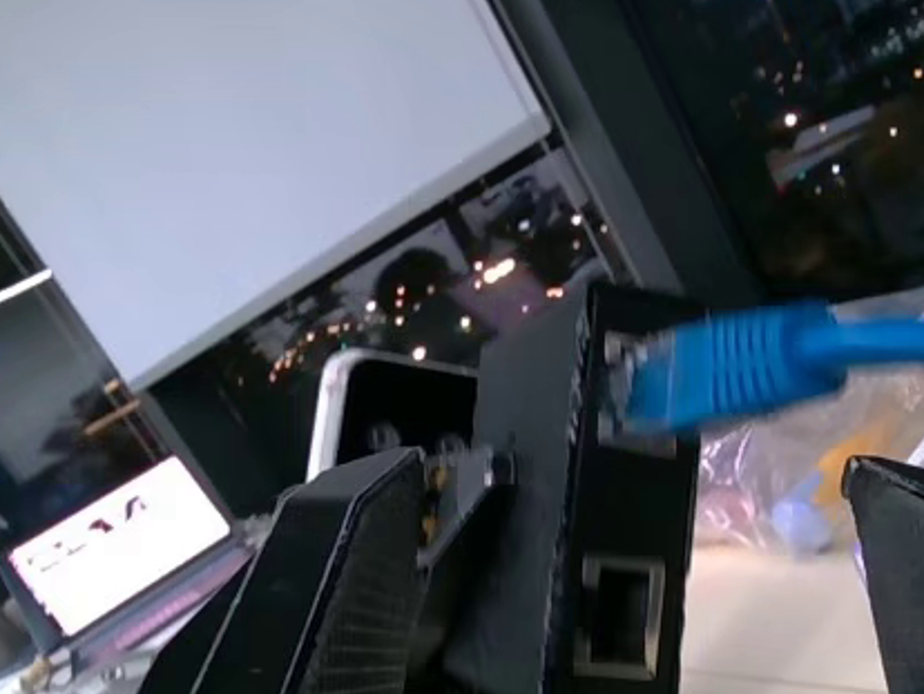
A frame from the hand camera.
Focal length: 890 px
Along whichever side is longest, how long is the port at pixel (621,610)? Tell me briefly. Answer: It comes to about 16 millimeters.
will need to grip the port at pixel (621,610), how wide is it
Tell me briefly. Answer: I'd estimate 11 millimeters.
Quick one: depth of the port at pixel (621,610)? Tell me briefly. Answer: About 119 millimeters from the camera.
